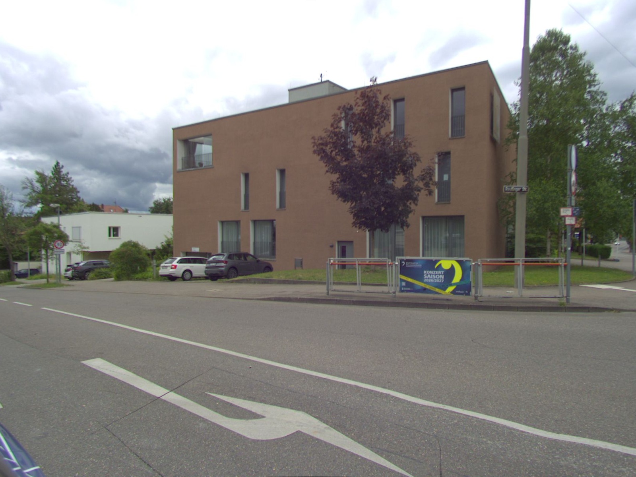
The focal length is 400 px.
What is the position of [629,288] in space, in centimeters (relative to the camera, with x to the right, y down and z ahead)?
(945, 148, 1214)

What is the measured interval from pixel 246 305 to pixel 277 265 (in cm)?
1444

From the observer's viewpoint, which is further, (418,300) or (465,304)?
(418,300)

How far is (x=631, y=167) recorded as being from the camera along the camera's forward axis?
18.1m

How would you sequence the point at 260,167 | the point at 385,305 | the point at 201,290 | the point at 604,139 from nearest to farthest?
the point at 385,305 < the point at 201,290 < the point at 604,139 < the point at 260,167

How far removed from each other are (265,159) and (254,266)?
7.80 metres

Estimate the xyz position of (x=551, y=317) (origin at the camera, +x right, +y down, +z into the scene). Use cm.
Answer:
(488, 159, 835)

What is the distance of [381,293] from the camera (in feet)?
36.0

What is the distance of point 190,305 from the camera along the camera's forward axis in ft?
38.9

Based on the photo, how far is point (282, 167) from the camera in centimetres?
2567

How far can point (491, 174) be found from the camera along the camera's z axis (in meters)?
20.6

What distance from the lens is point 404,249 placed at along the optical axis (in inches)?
844

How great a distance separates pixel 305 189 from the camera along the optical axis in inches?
974

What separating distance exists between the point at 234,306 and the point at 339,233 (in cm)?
1276

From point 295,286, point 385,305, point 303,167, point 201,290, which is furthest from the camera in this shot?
point 303,167

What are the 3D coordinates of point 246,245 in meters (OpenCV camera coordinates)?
(-4.99, 0.45, 27.38)

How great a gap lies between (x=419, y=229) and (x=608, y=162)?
9.02 meters

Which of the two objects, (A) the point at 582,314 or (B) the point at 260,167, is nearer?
(A) the point at 582,314

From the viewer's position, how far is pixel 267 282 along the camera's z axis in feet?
56.7

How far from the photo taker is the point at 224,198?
28381 millimetres

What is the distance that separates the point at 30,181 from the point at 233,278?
70088 mm

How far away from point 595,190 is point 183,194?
2625cm

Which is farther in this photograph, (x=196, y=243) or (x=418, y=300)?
(x=196, y=243)
